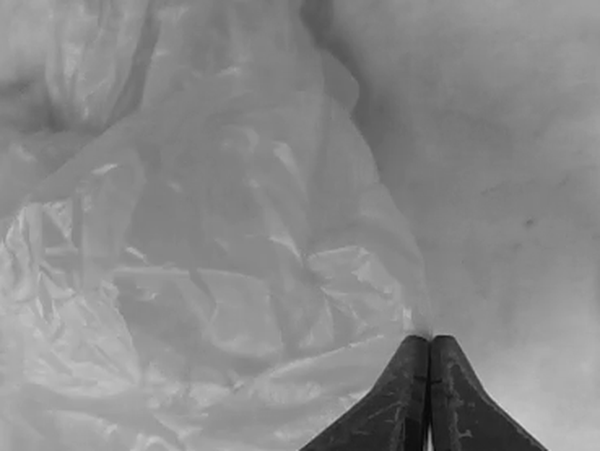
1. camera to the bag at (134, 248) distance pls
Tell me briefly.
21.9 centimeters or so.
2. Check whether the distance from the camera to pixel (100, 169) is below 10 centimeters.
no
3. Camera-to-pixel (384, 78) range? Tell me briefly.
I'd say 24.1 centimeters.
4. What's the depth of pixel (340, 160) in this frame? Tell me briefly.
21.9 centimeters from the camera.
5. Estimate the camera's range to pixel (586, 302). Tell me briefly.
Close to 20.9 centimeters.
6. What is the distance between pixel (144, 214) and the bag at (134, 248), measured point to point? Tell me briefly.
I get 1.0 centimeters.
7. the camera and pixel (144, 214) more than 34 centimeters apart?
no
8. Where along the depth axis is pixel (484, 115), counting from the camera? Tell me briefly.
22.2 centimeters.
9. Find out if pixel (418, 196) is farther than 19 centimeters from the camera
yes
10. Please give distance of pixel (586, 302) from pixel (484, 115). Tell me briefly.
Straight line: 6.9 centimeters.
